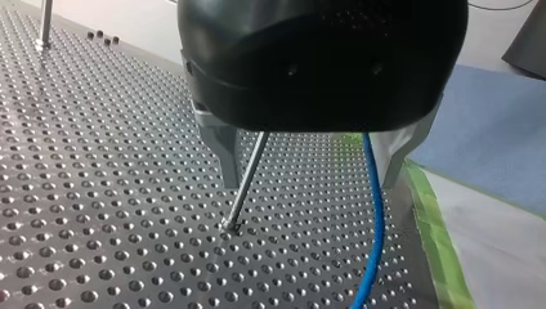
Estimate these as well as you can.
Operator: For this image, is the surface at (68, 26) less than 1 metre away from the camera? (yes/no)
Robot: Yes.
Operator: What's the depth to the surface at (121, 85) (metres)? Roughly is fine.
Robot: 0.52 metres.
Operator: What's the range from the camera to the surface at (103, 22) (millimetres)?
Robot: 1146 millimetres.
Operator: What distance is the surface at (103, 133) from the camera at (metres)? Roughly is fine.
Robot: 0.40 metres.
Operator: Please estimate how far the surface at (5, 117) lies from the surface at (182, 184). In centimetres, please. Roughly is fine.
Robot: 17 centimetres.
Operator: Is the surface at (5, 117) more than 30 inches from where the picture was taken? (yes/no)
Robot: No.
